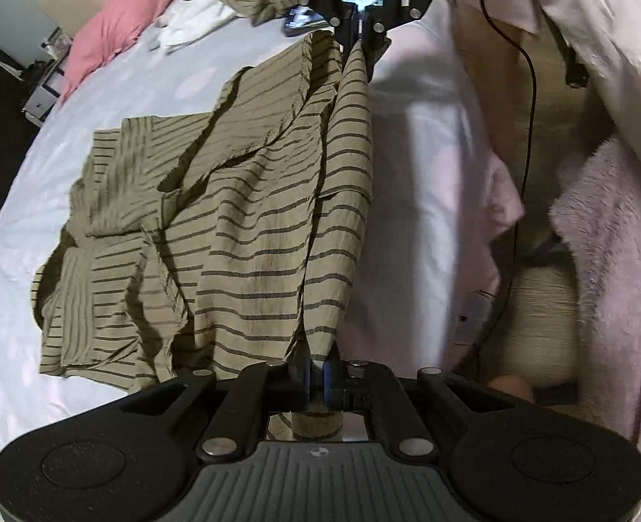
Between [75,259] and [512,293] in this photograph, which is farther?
[512,293]

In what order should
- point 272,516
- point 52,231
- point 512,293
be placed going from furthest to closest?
point 512,293, point 52,231, point 272,516

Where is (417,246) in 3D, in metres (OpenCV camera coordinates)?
(0.059, -0.009, 0.200)

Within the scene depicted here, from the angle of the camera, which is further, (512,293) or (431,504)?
(512,293)

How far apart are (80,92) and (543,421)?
1.416m

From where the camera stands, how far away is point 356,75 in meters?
0.184

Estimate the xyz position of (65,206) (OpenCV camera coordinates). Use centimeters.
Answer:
(-46.5, -10.3, 47.6)

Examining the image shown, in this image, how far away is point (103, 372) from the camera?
251 mm

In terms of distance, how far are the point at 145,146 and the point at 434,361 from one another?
14.56 inches

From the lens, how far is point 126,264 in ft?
0.885

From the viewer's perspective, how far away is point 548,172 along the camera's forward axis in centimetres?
64.7

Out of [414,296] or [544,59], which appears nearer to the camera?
[414,296]

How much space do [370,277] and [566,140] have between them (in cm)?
81.1

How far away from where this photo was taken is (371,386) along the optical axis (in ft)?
0.291

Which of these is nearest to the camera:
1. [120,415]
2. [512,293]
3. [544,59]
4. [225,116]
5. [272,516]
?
[272,516]

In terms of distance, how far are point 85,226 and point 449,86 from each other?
1.379ft

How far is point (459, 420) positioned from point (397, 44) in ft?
1.074

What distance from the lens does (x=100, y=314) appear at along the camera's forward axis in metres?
0.270

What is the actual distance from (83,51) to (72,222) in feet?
3.692

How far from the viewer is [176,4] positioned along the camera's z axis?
667 mm

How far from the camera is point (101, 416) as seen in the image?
0.060m

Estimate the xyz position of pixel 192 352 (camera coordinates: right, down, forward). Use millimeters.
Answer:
(-84, 60, 203)

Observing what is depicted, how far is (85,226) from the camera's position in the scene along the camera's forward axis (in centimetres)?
33.4
